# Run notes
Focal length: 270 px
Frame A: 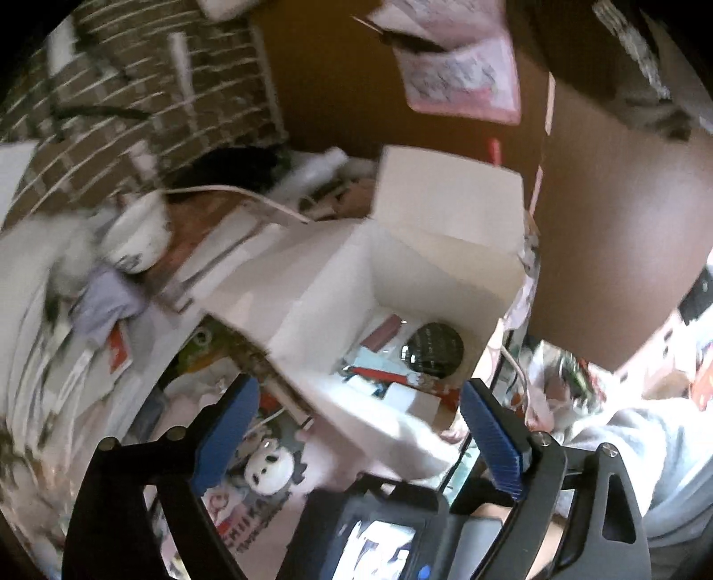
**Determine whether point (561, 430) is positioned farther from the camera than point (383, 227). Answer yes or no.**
yes

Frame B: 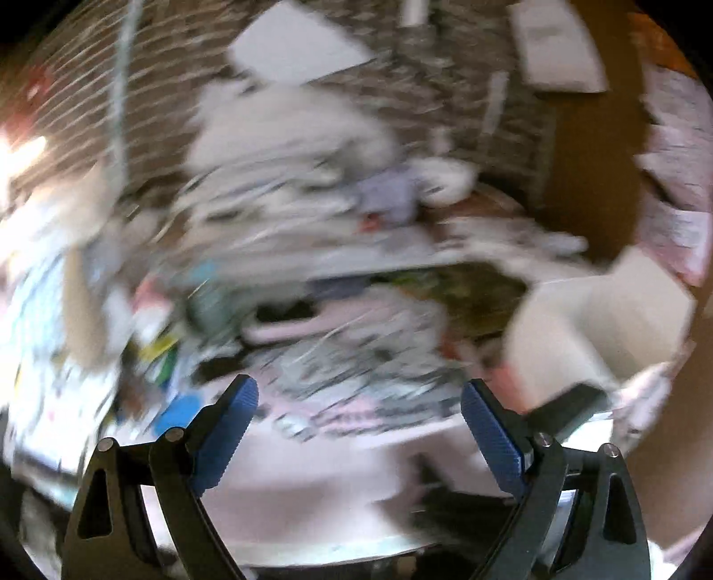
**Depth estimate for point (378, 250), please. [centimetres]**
34.7

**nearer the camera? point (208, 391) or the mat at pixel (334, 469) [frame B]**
mat at pixel (334, 469)

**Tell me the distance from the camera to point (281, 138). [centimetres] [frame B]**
37.2

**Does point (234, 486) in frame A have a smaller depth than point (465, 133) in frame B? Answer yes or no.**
yes

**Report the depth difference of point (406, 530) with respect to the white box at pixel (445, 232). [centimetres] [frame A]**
-11.3

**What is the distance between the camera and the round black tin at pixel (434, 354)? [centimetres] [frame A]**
29.4

